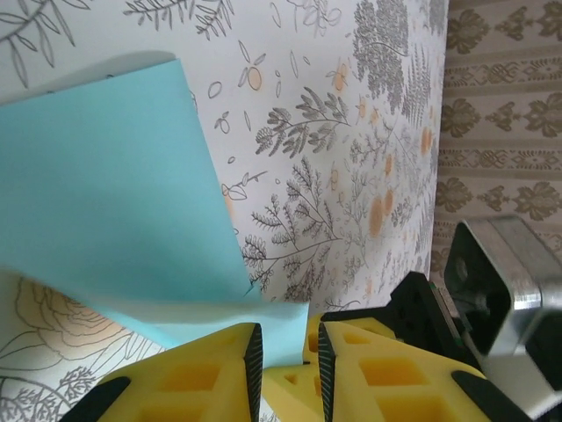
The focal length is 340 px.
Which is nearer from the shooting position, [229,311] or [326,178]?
[229,311]

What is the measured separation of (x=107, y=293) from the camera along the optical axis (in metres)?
0.098

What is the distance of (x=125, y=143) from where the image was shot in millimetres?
99

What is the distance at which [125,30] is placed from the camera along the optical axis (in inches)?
3.74

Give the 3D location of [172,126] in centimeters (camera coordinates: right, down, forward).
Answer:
(-3.7, -2.8, 11.2)

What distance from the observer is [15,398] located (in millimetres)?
82

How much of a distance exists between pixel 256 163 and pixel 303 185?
0.045 meters

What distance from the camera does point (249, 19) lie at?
0.456ft

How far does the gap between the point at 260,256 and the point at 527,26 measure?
0.614 metres

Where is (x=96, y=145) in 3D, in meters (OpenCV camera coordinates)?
(-0.051, -0.018, 0.091)

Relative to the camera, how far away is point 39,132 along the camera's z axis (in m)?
0.080

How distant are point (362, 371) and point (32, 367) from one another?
0.262 feet

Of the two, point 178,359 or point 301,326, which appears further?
point 301,326

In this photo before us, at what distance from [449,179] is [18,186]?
0.675 m

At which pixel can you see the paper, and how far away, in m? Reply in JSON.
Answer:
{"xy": [115, 193], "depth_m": 0.097}

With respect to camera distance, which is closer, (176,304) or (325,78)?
(176,304)

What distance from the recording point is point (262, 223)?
16.2 cm

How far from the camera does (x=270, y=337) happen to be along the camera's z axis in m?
0.137
